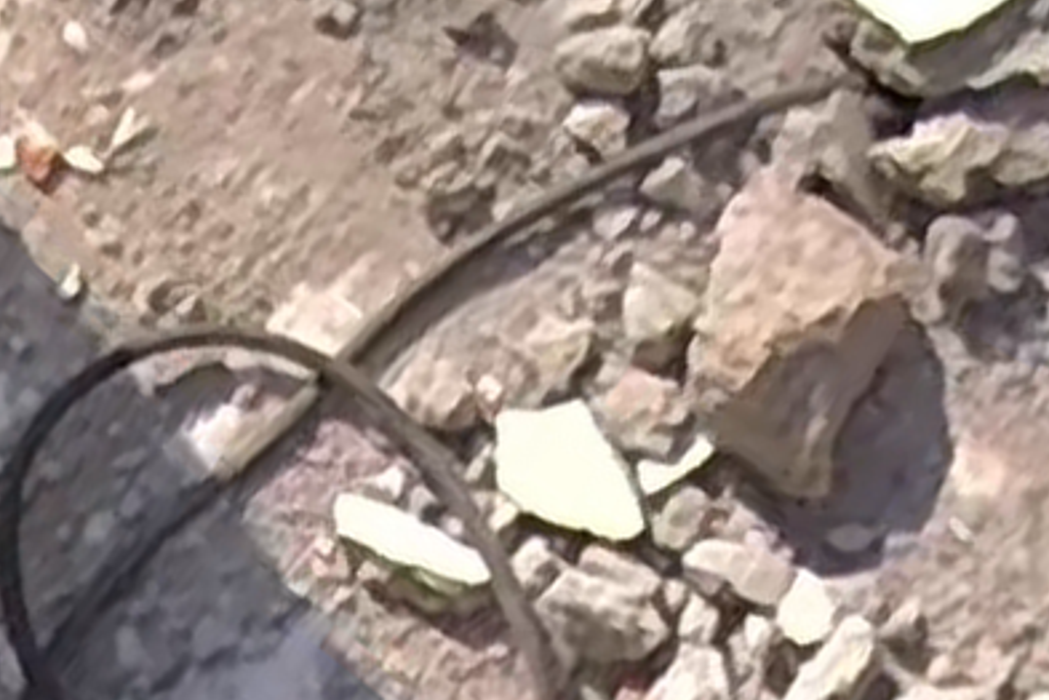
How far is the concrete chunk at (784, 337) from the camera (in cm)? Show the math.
Opposite edges: (845, 213), (721, 457)
Physical size ≈ 7.7 cm
Size in pixels = √((845 − 721)² + (457 − 213)²) = 274 px
Focal length ≈ 2100 px
Distance from the camera = focal length × physical size ÷ size in pixels = 2100 × 7.7 ÷ 274 = 59.0 cm
